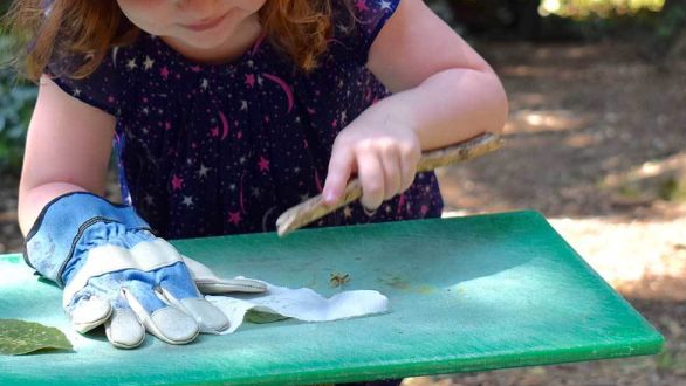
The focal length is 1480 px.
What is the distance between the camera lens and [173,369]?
58.3 inches

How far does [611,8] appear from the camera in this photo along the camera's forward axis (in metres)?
8.31

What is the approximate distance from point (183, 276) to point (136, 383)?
294 mm

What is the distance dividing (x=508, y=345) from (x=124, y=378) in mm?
391

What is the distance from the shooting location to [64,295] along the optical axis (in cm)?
173

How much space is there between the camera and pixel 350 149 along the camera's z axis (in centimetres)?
173

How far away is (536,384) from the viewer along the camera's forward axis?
3.20m

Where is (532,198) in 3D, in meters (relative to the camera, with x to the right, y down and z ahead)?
(0.61, 0.02, 4.82)

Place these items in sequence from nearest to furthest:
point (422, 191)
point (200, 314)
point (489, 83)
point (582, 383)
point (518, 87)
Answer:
point (200, 314), point (489, 83), point (422, 191), point (582, 383), point (518, 87)

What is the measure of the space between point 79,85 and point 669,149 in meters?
3.48

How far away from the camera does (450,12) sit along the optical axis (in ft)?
23.2

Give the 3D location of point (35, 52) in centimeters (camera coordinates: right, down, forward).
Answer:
(-42, -19, 201)

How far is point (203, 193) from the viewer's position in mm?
2174

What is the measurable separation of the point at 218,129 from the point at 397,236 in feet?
1.09

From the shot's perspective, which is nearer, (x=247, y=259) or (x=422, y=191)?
(x=247, y=259)

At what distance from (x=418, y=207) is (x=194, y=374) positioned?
926 mm

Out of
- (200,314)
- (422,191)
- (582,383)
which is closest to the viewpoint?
(200,314)

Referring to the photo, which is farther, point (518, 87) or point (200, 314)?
point (518, 87)

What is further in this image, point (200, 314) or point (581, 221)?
point (581, 221)

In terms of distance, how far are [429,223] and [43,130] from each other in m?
0.55

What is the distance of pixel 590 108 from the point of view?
5898mm

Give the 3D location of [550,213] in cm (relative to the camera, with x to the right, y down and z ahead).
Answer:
(64, 6, 462)

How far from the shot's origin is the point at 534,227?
1992 millimetres
